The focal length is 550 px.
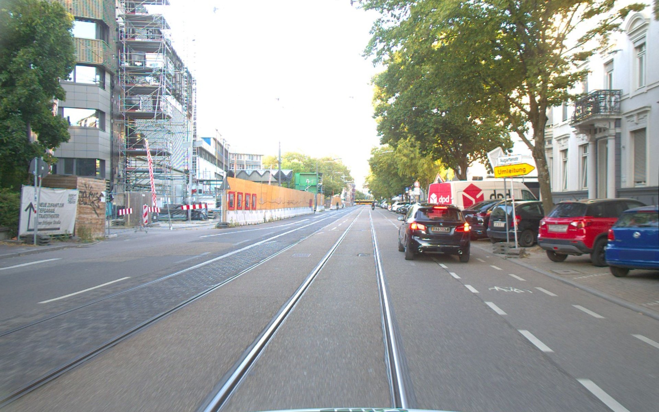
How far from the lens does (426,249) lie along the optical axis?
15184 mm

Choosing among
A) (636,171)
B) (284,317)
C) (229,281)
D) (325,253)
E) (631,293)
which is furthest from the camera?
(636,171)

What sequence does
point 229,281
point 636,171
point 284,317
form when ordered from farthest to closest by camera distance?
1. point 636,171
2. point 229,281
3. point 284,317

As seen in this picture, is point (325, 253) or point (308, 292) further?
point (325, 253)

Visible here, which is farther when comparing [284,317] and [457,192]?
[457,192]

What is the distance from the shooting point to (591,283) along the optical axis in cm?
1068

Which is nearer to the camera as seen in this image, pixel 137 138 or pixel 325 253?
pixel 325 253

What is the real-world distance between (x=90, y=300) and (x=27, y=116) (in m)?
15.2

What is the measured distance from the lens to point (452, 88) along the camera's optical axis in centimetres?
2124

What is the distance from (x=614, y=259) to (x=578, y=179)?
18.7 metres

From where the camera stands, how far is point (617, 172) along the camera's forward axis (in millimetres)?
23860

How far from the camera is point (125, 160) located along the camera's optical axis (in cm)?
4848

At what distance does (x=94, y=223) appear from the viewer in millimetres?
24276

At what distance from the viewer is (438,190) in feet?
83.4

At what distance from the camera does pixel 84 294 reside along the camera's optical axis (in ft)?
30.9

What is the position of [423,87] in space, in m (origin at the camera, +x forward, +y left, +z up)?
(21.75, -3.49, 4.32)

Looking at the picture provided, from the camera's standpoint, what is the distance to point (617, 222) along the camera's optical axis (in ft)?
38.0

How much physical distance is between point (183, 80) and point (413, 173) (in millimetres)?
27072

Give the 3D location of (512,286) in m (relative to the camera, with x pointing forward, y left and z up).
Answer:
(10.57, -3.40, -1.52)

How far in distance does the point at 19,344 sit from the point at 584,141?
90.6ft

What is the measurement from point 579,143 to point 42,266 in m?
25.1

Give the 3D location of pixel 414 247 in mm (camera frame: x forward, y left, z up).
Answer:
(15296, -2196, -1176)

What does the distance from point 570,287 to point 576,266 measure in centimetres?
292
